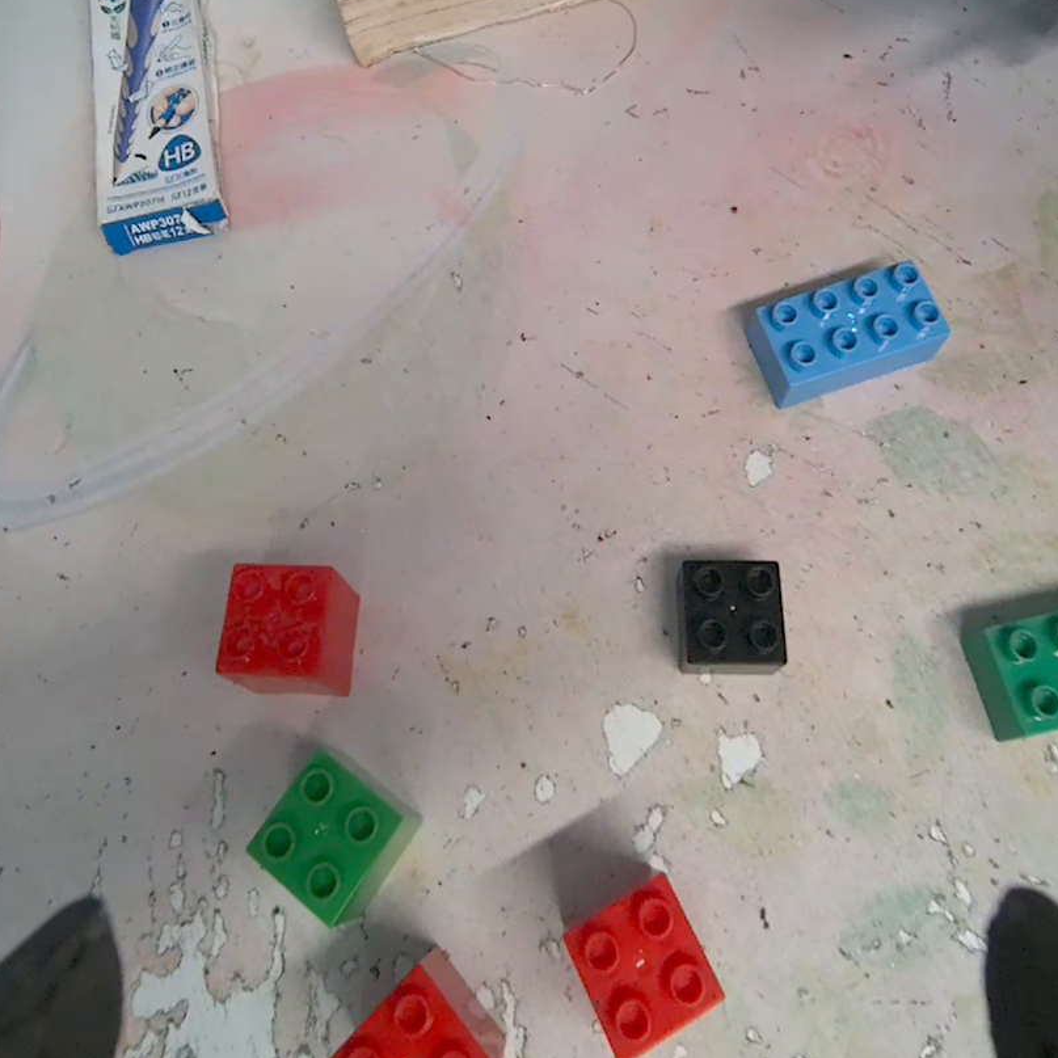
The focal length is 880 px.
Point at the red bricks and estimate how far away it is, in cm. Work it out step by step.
Location: (644, 968)
Endpoints: (589, 997), (700, 942)
Span in pixels = √((700 - 589)² + (997 - 942)²) = 124 px
Real span ≈ 3.2 cm
Distance = focal length × real span / span in pixels = 880 × 3.2 / 124 = 22.7 cm
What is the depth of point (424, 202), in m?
0.369
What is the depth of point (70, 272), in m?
0.363
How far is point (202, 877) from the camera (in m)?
0.278
